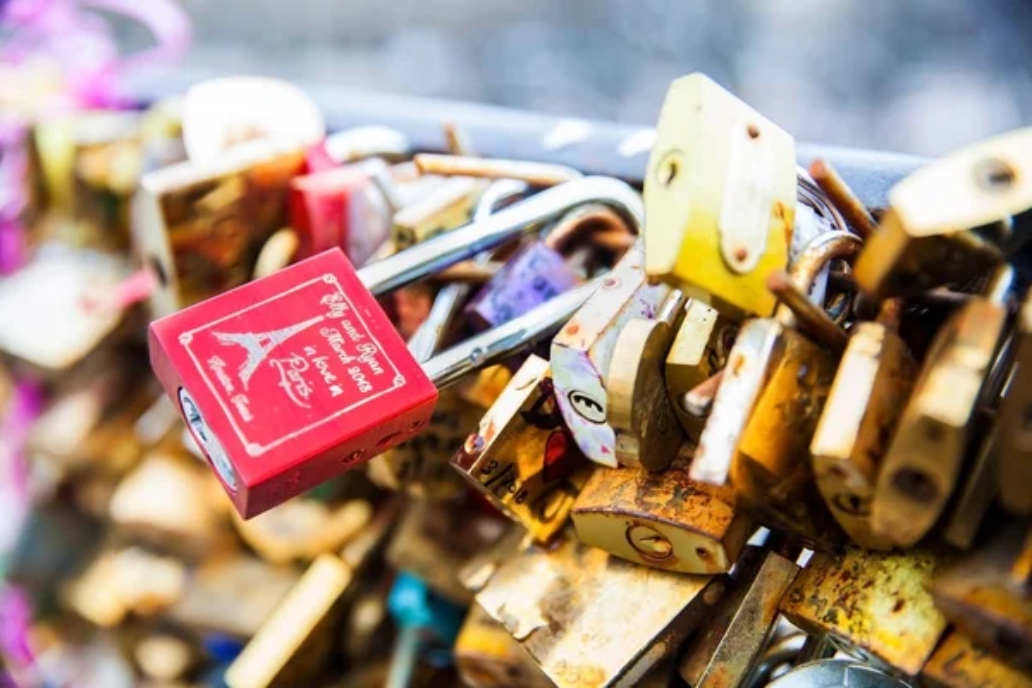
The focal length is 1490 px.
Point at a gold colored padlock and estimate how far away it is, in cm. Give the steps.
Location: (938, 418)
Edge pixels: (893, 542), (1003, 267)
Span in the image = √((1003 - 893)² + (542 - 267)²) = 296 px
True span ≈ 4.0 cm
Depth = focal length × true span / span in the image = 1490 × 4.0 / 296 = 20.1 cm
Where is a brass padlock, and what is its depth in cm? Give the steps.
Location: (774, 415)
Edge pixels: (761, 522), (819, 236)
Span in the image = √((819 - 761)² + (522 - 236)²) = 292 px
True span ≈ 4.2 cm
Depth = focal length × true span / span in the image = 1490 × 4.2 / 292 = 21.4 cm
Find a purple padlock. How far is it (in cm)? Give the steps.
Location: (546, 267)
Edge pixels: (470, 322), (618, 215)
Span in the image = √((618 - 470)² + (322 - 215)²) = 183 px
True span ≈ 3.5 cm
Depth = focal length × true span / span in the image = 1490 × 3.5 / 183 = 28.5 cm
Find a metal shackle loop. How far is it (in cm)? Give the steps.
Location: (816, 264)
Edge pixels: (774, 317), (845, 233)
Span in the image = √((845 - 774)² + (317 - 233)²) = 110 px
True span ≈ 1.7 cm
Depth = focal length × true span / span in the image = 1490 × 1.7 / 110 = 23.0 cm
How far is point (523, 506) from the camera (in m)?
0.266
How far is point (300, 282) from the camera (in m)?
0.252
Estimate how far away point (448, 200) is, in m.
0.301
